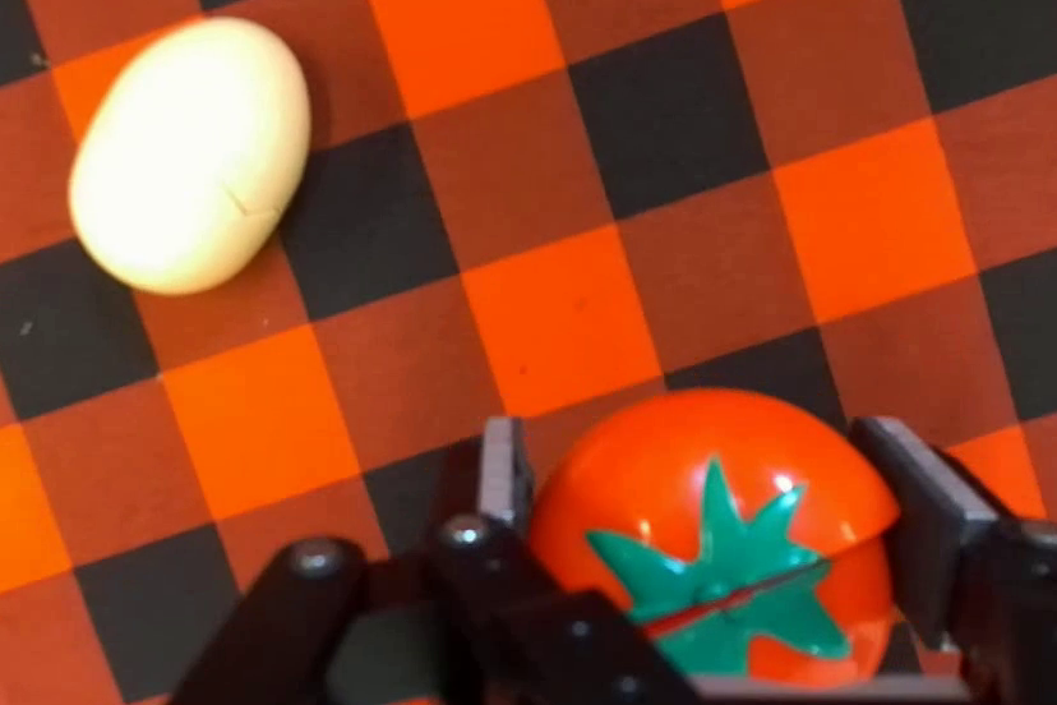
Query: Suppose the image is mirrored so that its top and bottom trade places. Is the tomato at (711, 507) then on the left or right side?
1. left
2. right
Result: 2
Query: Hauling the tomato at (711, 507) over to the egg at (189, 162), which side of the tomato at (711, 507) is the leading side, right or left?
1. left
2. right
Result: 1
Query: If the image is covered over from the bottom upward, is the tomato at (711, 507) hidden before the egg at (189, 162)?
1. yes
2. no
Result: 1
